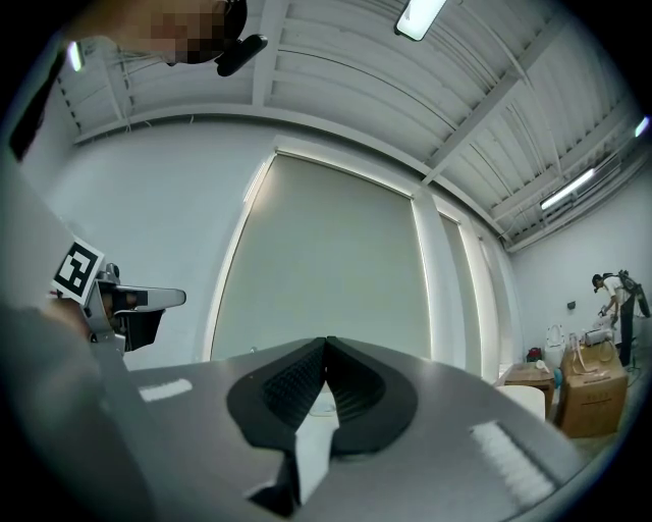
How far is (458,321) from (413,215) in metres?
1.15

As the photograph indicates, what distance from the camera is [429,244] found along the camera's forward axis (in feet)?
4.37

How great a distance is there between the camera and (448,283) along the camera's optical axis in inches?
42.91

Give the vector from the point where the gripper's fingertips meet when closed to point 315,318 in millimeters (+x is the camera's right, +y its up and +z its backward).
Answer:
(-59, -279, -724)

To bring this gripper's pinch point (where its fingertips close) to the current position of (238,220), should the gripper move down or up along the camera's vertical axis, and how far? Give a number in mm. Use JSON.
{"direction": "up", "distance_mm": 284}

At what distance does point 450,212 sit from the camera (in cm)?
175.1

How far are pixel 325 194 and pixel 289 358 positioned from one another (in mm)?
1287

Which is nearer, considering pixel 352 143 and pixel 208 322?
pixel 208 322

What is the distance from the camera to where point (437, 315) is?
109.0 cm

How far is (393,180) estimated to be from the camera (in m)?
1.47

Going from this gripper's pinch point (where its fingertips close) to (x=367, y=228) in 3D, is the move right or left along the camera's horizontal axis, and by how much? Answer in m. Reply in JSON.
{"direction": "right", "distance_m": 0.336}

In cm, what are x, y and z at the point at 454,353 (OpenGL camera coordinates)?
(97.6, -71.6, -86.5)

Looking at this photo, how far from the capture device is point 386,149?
4.167 ft

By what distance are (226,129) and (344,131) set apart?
3.553 ft

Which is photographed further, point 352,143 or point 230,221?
point 352,143

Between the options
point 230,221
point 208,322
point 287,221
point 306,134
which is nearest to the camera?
point 208,322

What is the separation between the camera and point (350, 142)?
1.38m

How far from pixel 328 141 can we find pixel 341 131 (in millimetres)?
164

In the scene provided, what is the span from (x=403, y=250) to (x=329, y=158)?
3.594 ft

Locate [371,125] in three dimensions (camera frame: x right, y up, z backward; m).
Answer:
(0.448, 1.353, -1.238)

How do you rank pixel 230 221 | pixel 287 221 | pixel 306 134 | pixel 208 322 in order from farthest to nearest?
pixel 306 134
pixel 287 221
pixel 230 221
pixel 208 322

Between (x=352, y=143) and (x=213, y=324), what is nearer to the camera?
(x=213, y=324)

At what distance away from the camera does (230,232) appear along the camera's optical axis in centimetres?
75.3

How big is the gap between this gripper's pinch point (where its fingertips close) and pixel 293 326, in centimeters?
75.6

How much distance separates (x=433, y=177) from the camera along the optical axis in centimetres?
145.9

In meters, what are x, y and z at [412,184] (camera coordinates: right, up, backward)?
(0.944, 0.839, -1.484)

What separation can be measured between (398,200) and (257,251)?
1.51 meters
